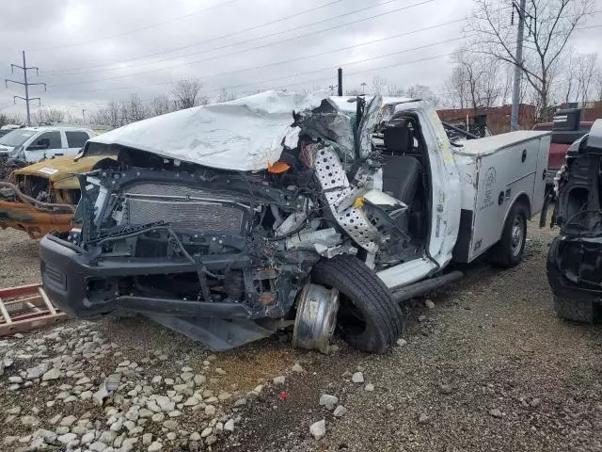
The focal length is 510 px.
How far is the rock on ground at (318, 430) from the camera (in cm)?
277.1
